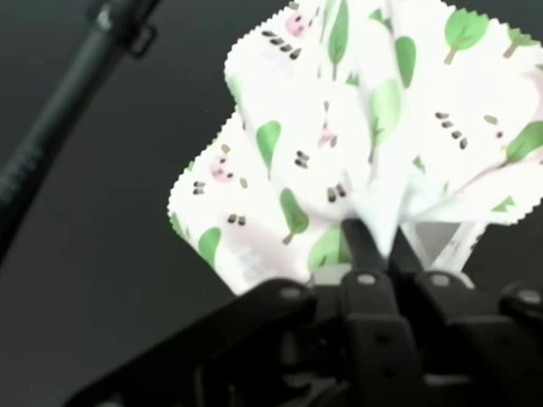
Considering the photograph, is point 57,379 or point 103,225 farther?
point 57,379

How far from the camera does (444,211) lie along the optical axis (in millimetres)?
167

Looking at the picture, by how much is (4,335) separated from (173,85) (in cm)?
26.4

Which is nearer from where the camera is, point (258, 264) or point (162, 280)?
point (258, 264)

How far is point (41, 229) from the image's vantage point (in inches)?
17.03

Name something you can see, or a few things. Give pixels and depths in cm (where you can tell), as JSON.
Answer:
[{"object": "cloth", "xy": [310, 126], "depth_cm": 17.8}, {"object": "black cable", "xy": [21, 164]}]

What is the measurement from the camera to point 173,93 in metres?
0.39

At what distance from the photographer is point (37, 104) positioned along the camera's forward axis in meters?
0.40

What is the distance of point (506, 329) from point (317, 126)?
94mm

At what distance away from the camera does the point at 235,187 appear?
0.19 metres

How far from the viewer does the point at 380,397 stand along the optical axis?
0.268 ft

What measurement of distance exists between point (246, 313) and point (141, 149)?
313 millimetres

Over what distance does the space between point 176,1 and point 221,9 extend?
0.03 meters

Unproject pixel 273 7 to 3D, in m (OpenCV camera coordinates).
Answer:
(0.001, -0.133, 0.369)

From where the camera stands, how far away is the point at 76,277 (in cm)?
44.4

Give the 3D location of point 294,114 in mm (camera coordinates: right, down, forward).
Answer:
(8, -29, 179)

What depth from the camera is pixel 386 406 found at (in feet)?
0.26
